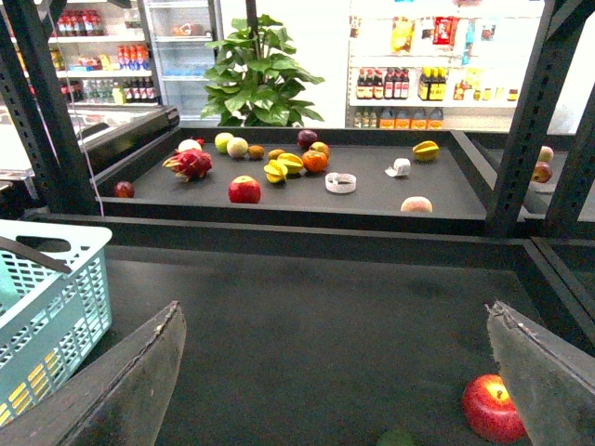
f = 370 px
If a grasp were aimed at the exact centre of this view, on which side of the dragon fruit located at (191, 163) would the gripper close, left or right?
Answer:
right
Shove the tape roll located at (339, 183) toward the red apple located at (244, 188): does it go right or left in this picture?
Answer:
left
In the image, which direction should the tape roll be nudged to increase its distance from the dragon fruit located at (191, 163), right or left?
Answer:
right
